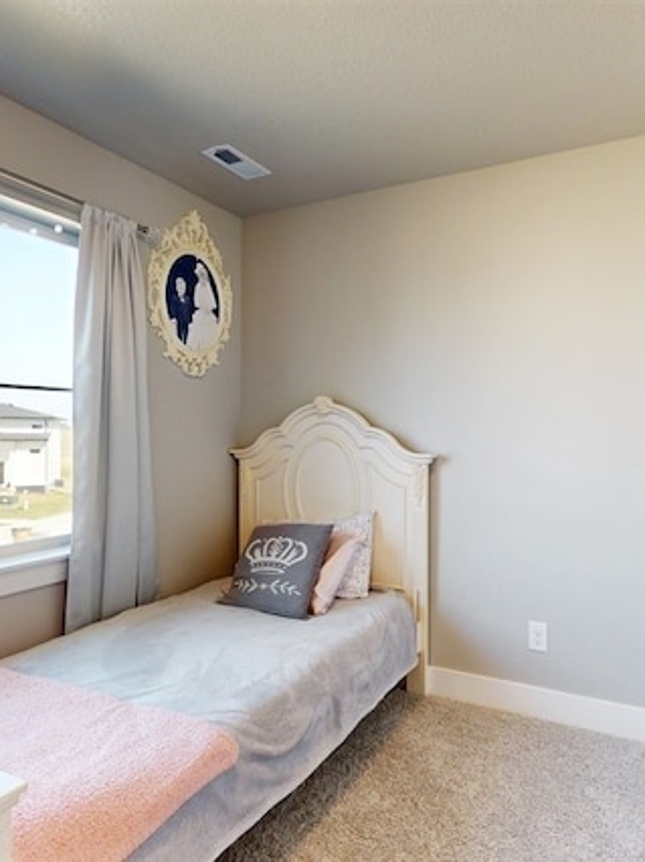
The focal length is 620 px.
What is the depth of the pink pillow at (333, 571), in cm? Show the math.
Endpoints: (351, 536), (314, 614)
Actual size ≈ 36.1 cm
Apparent size = √((351 - 314)² + (614 - 536)²) = 86 px
Depth = focal length × actual size / apparent size = 620 × 36.1 / 86 = 260.3 cm
